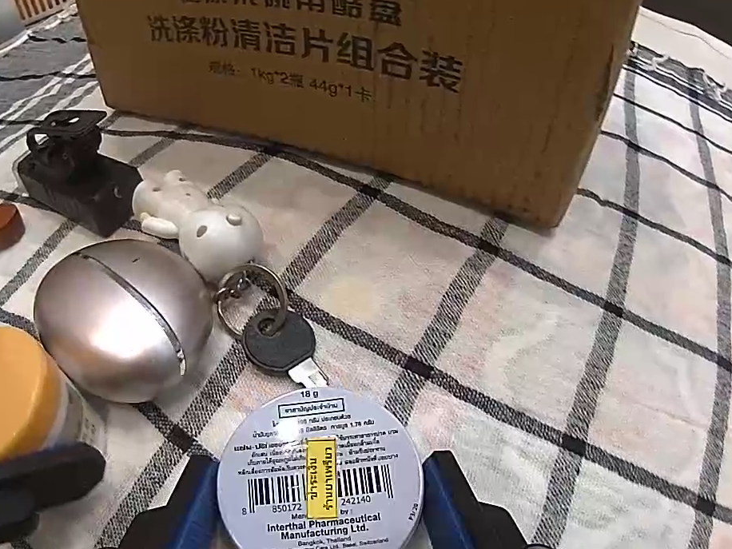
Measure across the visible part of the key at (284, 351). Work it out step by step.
Actual size ≈ 2.0 cm
Edge pixels: (251, 361), (315, 342)
Size in the image = √((315 − 251)² + (361 − 342)²) = 67 px
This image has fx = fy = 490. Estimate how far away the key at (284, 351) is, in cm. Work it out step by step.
Distance from the camera = focal length × actual size / size in the image = 490 × 2.0 / 67 = 14.6 cm
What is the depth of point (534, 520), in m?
0.118
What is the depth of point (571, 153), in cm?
13.6
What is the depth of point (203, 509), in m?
0.102
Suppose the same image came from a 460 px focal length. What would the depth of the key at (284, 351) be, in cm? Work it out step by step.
Distance from the camera = focal length × actual size / size in the image = 460 × 2.0 / 67 = 13.7 cm
